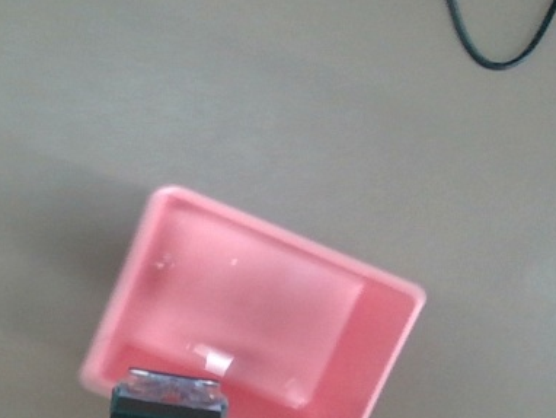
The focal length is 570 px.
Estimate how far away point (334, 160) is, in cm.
33.7
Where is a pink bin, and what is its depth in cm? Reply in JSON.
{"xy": [226, 297], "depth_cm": 34.8}
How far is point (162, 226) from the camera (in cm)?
33.5
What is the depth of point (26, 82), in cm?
32.8
